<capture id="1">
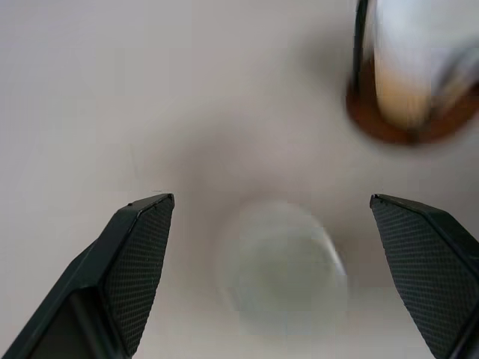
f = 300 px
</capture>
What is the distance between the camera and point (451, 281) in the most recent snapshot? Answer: 0.065 metres
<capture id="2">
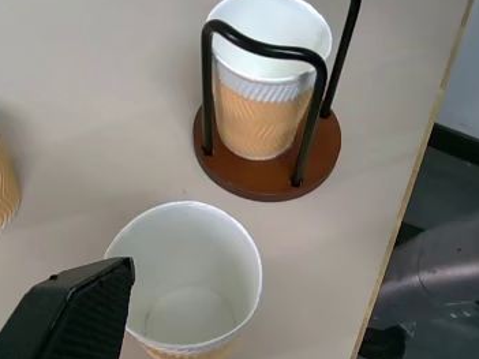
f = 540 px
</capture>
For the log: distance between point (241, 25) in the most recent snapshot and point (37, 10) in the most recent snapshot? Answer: 0.210 metres
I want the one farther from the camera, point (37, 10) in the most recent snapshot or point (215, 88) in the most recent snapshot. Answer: point (37, 10) in the most recent snapshot
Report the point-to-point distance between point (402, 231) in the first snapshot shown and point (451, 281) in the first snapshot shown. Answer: 0.021 metres
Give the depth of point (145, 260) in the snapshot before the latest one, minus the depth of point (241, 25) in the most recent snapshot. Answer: -0.256 metres
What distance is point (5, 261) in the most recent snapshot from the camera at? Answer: 0.336 metres
